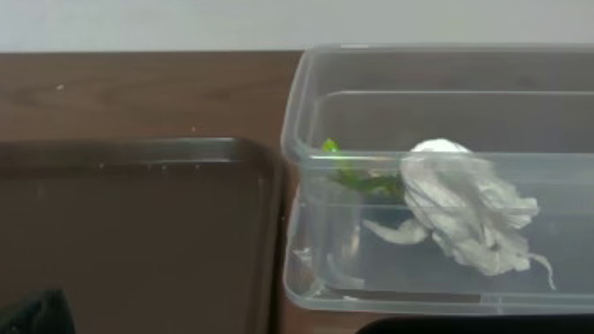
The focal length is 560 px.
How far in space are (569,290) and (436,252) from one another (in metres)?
0.08

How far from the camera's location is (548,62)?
33.6 cm

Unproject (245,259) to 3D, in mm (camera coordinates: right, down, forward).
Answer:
(-30, 55, 347)

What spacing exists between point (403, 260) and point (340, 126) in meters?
0.11

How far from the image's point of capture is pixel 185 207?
0.39m

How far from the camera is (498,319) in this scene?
250 millimetres

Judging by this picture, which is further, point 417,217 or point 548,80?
point 548,80

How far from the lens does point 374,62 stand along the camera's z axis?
349 mm

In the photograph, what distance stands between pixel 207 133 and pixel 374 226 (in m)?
0.23

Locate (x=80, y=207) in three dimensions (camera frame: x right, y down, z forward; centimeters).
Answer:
(-14.9, 2.7, 40.0)

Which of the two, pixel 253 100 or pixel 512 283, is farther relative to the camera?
pixel 253 100

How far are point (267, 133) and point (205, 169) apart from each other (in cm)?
6.7

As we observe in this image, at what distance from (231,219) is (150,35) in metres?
0.32

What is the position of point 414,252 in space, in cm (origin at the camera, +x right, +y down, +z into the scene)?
(6.2, 4.4, 29.2)

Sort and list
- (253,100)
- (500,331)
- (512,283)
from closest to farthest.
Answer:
(500,331) < (512,283) < (253,100)

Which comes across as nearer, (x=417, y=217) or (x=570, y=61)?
(x=417, y=217)

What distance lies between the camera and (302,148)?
259 millimetres

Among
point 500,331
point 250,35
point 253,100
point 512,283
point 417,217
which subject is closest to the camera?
point 500,331

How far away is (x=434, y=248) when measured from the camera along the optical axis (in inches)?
11.40

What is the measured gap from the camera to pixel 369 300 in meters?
0.32

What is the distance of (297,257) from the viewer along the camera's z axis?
0.34 metres

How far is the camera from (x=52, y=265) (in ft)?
1.16

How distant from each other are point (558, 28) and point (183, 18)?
0.40 m
